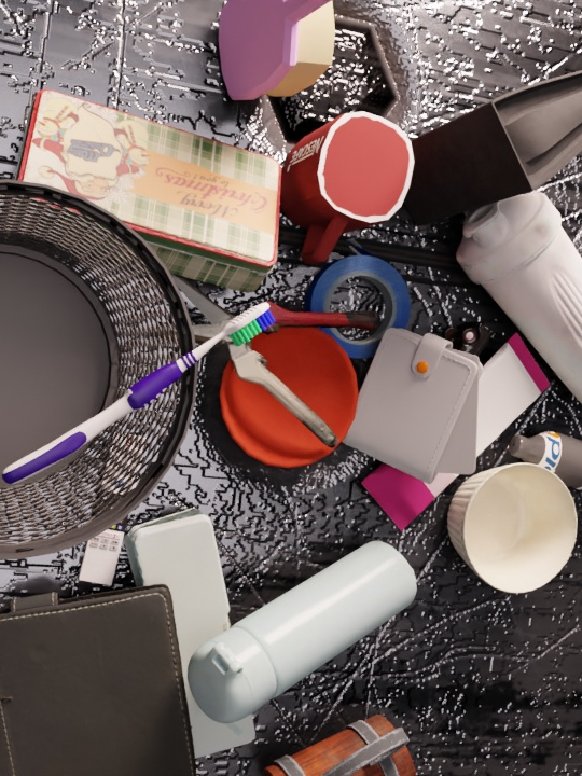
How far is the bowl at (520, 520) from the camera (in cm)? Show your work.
Edges: (446, 523), (578, 523)
Real size ≈ 11.9 cm
Apparent size = 578 − 446 = 132 px
Focal length ≈ 990 px
Depth = focal length × real size ÷ apparent size = 990 × 11.9 ÷ 132 = 89.2 cm
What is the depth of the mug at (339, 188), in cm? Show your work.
Edges: (283, 214), (407, 133)
Real size ≈ 12.2 cm
Apparent size = √((407 − 283)² + (214 − 133)²) = 148 px
Depth = focal length × real size ÷ apparent size = 990 × 12.2 ÷ 148 = 81.6 cm
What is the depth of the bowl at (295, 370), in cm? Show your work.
Edges: (288, 327), (288, 468)
Real size ≈ 12.0 cm
Apparent size = 468 − 327 = 141 px
Depth = focal length × real size ÷ apparent size = 990 × 12.0 ÷ 141 = 84.3 cm
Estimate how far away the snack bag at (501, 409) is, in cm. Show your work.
Edges: (380, 507), (535, 357)
Real size ≈ 19.5 cm
Apparent size = √((535 − 380)² + (507 − 357)²) = 216 px
Depth = focal length × real size ÷ apparent size = 990 × 19.5 ÷ 216 = 89.4 cm
